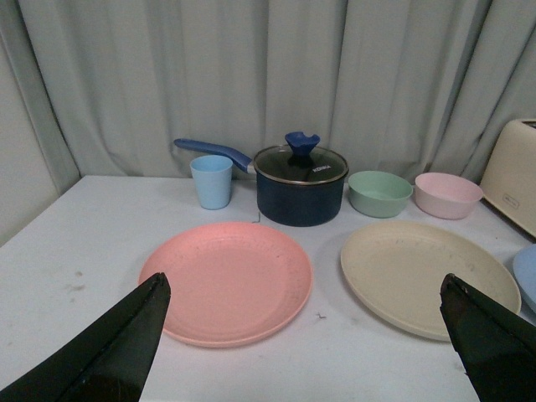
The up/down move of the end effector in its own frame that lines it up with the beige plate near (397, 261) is 25.1 cm down.
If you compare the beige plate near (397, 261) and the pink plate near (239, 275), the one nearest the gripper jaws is the pink plate.
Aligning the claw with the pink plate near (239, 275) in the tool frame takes 4.9 cm left and 24.9 cm down.
